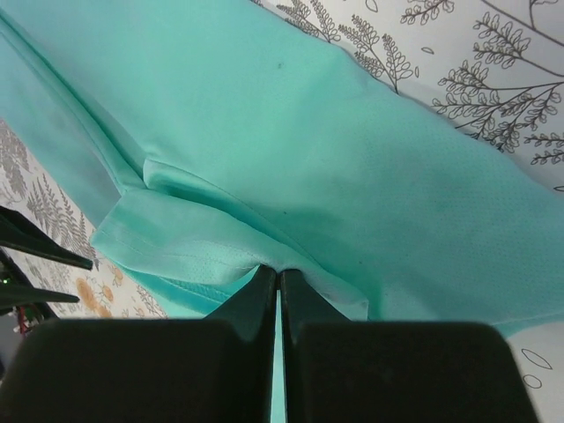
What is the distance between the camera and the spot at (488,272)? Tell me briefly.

132 millimetres from the camera.

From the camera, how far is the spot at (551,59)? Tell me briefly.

Estimated at 109 millimetres.

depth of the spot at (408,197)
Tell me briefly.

Looks like 143 millimetres.

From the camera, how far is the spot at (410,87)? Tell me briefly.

It's roughly 135 millimetres from the lens.

